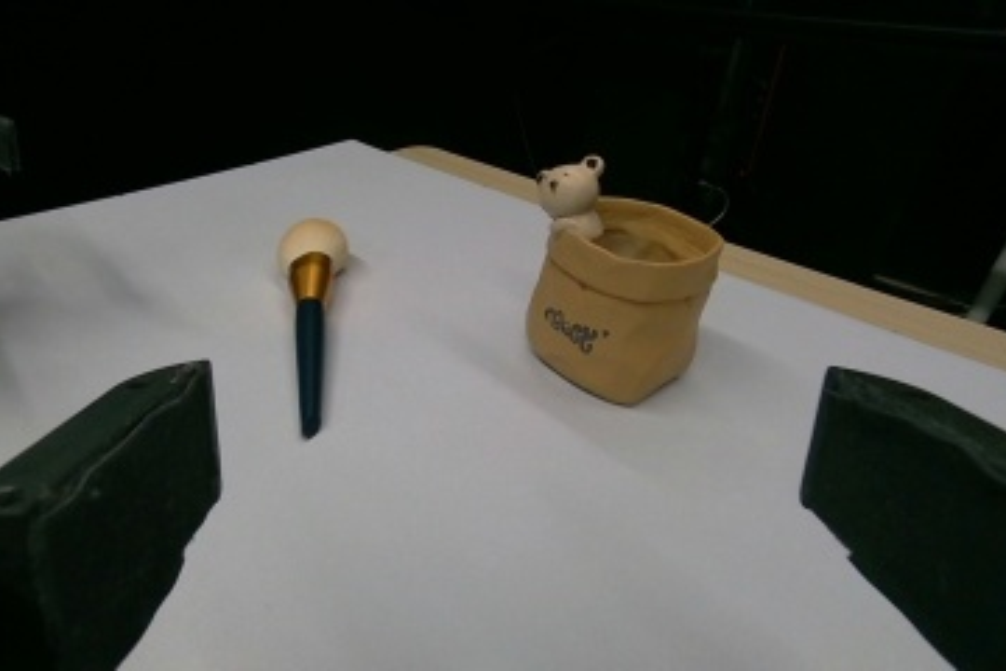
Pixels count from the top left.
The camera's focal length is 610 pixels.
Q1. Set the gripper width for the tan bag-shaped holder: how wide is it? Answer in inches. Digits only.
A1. 3.0

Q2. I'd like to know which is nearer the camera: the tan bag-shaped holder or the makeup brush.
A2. tan bag-shaped holder

